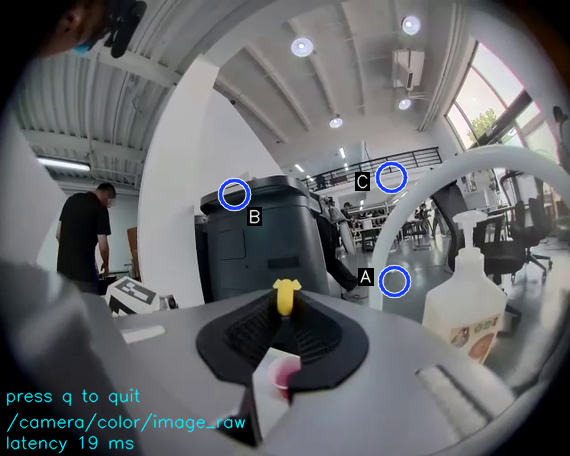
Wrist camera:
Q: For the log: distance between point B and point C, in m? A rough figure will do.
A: 6.0
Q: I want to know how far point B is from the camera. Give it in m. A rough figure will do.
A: 0.5
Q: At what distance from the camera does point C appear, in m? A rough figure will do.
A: 4.3
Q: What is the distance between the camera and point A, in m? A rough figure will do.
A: 1.5
